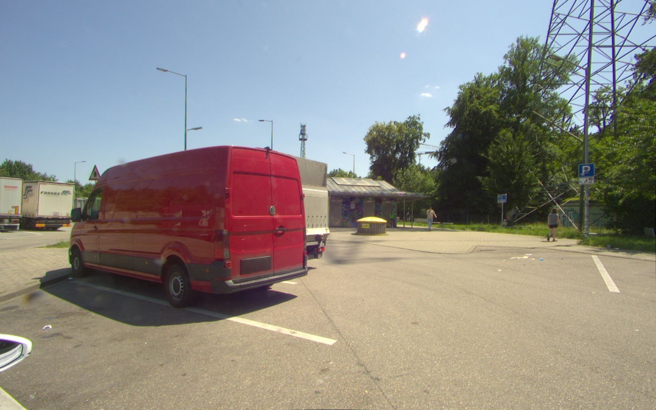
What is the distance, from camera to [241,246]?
5014 millimetres

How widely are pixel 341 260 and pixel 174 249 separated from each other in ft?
20.5

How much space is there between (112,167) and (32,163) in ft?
279

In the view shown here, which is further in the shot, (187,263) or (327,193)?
(327,193)

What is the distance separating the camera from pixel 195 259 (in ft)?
16.9

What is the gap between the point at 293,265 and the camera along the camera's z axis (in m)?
5.89

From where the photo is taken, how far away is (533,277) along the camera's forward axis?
800 centimetres

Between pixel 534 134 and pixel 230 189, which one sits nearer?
pixel 230 189

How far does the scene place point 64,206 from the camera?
28.6m

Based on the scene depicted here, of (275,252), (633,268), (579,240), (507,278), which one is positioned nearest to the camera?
(275,252)

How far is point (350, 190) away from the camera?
94.3 feet

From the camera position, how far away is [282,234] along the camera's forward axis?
18.6 ft

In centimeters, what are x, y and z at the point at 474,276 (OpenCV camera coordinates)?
(352, 150, 809)

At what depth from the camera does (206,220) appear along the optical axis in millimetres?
5028

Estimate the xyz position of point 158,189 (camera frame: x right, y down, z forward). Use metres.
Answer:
(-3.02, -0.36, 5.96)

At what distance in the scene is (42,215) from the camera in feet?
89.5

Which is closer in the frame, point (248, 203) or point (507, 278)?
point (248, 203)

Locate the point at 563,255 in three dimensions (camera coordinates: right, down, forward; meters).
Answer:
(8.52, 1.55, 12.17)

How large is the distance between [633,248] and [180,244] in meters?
16.7

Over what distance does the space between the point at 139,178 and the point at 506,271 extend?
884 centimetres

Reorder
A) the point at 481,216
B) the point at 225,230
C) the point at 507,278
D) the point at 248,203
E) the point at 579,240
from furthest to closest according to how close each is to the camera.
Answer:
the point at 481,216 → the point at 579,240 → the point at 507,278 → the point at 248,203 → the point at 225,230

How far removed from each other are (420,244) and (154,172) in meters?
13.2

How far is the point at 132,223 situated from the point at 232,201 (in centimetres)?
276
